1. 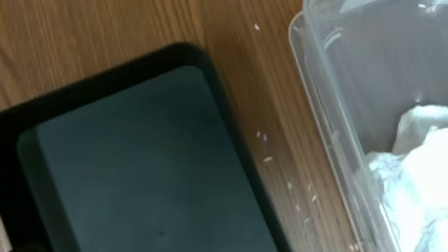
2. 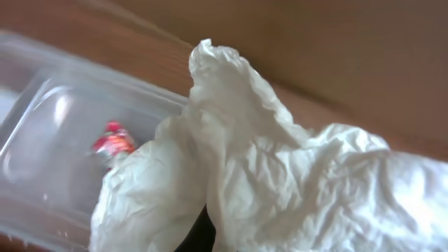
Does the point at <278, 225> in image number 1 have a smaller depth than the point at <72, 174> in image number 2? no
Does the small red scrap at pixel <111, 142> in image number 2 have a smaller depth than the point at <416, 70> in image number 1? yes
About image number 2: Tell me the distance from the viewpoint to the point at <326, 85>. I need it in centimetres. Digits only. 31.9
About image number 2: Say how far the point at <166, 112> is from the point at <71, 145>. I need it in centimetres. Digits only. 14.9
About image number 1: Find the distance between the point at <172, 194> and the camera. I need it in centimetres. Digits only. 39.7
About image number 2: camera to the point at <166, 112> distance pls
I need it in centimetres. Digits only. 35.7
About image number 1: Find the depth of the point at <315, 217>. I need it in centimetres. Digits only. 39.1
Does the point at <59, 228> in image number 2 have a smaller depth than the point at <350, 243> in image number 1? yes
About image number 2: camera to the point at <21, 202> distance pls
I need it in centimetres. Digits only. 31.6
